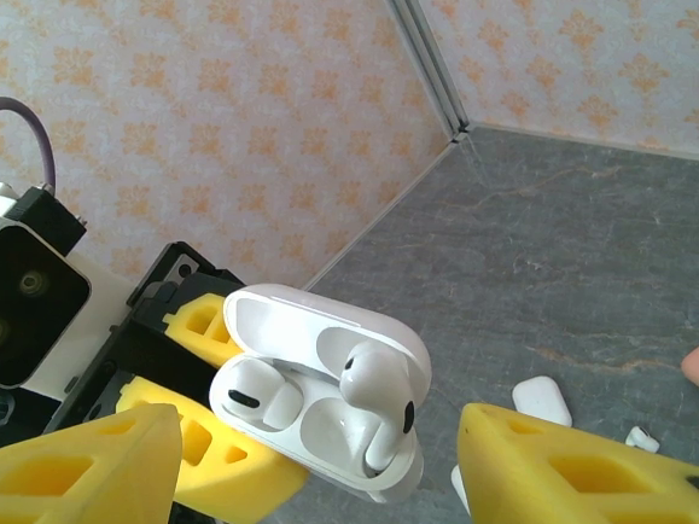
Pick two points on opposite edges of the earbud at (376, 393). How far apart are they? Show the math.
Physical size ≈ 2.9 cm
Opposite edges: (367, 340), (389, 464)
Size in pixels = √((389 − 367)² + (464 − 340)²) = 126 px
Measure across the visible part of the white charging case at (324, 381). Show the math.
Physical size ≈ 4.1 cm
Opposite edges: (301, 463), (348, 304)
Size in pixels = √((348 − 301)² + (463 − 304)²) = 166 px
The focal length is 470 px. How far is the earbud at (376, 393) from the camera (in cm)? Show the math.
Depth = focal length × physical size ÷ size in pixels = 470 × 2.9 ÷ 126 = 10.8 cm
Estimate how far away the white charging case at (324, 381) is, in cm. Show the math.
Depth = focal length × physical size ÷ size in pixels = 470 × 4.1 ÷ 166 = 11.6 cm
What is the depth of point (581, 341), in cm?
49.2
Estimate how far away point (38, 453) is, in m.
0.070
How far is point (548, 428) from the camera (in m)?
0.078
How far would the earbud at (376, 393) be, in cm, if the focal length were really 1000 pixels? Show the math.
Depth = focal length × physical size ÷ size in pixels = 1000 × 2.9 ÷ 126 = 23.0 cm
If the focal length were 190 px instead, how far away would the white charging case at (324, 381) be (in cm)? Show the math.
Depth = focal length × physical size ÷ size in pixels = 190 × 4.1 ÷ 166 = 4.7 cm
